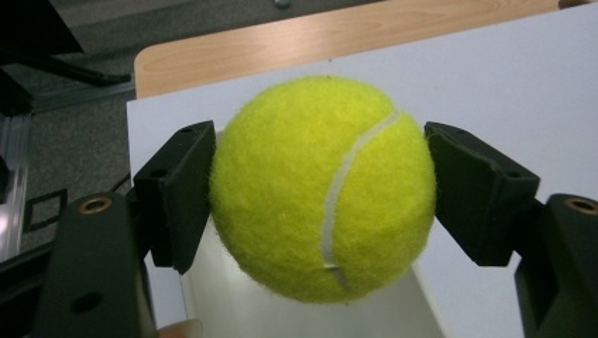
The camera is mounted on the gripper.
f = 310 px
Query: Checking: how far is point x=357, y=116 from my camera right now? Roughly is fine. Don't use digits.
Result: Sixty-six millimetres.
Query: hey which is further back, point x=71, y=102 or point x=502, y=85
Result: Point x=71, y=102.
Query: Is point x=239, y=248 more in the foreground than point x=538, y=103?
Result: Yes.
Query: What depth does the camera see point x=470, y=320 at? Roughly is fine. Don't use digits.
Result: Two hundred five millimetres.
